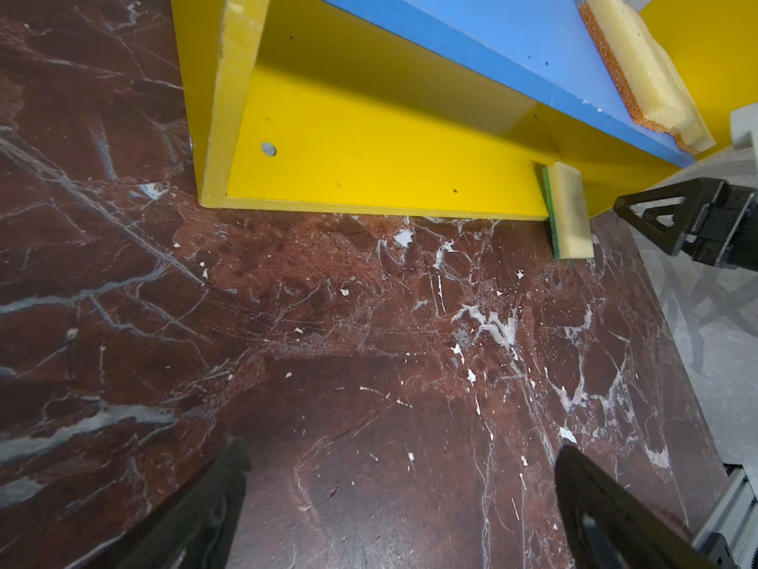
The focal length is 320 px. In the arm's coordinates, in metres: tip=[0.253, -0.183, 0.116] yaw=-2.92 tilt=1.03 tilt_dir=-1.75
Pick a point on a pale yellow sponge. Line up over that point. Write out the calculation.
Pale yellow sponge: at (652, 89)
Where the gripper would land: (288, 459)
Offset right in the image ≈ 0.197 m
Offset up in the image ≈ 0.238 m
Image right, in the arm's axes = (cos(yaw), sin(yaw)) = (cos(-2.92), sin(-2.92)) = (-0.976, -0.220)
Image up, in the arm's axes = (-sin(yaw), cos(yaw)) = (0.220, -0.976)
Move = offset right * image right + offset up * image up = 0.197 * (-0.976, -0.220) + 0.238 * (0.220, -0.976) = (-0.140, -0.276) m
New position = tip + move = (0.253, -0.183) + (-0.140, -0.276) = (0.113, -0.459) m
Distance to move = sqrt((-0.140)^2 + (-0.276)^2) = 0.309 m
Lined up before the move (within 0.02 m)? 0.309 >= 0.02, so no
